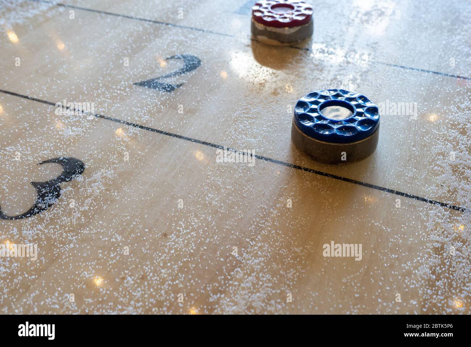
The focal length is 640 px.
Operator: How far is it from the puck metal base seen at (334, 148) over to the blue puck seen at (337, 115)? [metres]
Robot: 0.026m
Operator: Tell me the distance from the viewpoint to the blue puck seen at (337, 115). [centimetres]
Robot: 43.7cm
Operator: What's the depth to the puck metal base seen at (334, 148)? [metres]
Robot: 0.425m
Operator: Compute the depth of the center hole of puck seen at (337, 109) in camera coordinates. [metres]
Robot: 0.442m
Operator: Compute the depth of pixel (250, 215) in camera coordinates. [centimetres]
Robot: 40.7cm
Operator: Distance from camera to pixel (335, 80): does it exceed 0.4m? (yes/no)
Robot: yes
